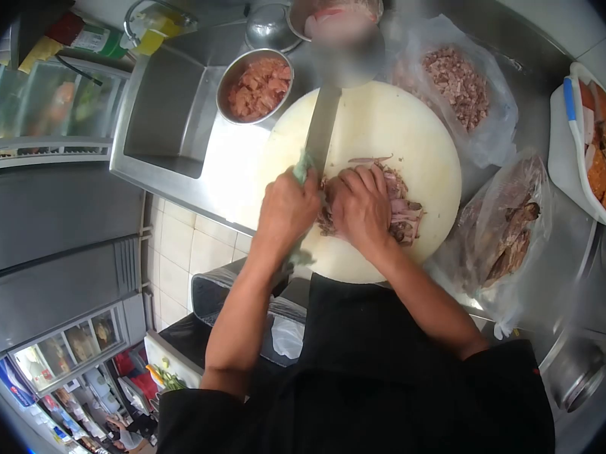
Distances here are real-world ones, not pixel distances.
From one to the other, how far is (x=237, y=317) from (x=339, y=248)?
21.5cm

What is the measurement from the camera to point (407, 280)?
30.2 cm

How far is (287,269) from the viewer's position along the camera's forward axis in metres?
0.337

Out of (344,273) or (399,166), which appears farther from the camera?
(344,273)

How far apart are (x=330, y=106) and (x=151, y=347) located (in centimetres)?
111.0

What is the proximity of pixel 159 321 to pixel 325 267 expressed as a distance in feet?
7.329

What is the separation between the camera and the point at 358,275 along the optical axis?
16.12 inches

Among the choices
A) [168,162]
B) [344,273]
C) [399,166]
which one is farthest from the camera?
[168,162]

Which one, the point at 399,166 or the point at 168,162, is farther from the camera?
the point at 168,162

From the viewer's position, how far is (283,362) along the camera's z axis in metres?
0.933

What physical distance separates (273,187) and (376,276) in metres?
0.243

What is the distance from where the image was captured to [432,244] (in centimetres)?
35.5

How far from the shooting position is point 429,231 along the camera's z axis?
1.168 ft

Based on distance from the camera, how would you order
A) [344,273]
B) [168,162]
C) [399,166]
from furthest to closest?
1. [168,162]
2. [344,273]
3. [399,166]

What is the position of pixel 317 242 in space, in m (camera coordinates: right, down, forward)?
(0.027, 0.028, 0.420)

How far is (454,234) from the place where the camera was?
1.197ft

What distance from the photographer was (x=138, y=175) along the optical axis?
0.642 metres

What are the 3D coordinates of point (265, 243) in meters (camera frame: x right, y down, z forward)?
(-0.046, 0.020, 0.286)

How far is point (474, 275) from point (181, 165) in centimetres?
116.1

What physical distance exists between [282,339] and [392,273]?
2.955 feet

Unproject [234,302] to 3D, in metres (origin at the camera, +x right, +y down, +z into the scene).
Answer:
(-0.090, 0.100, 0.288)

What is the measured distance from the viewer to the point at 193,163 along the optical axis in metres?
0.971
